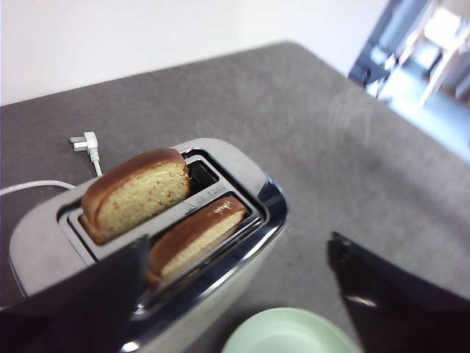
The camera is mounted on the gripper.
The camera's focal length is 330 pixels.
For someone being photographed and looking back at this camera, is the toaster on their right or left? right
Which way should the gripper move sideways to bump into the toaster, left or right, from the camera's view? left
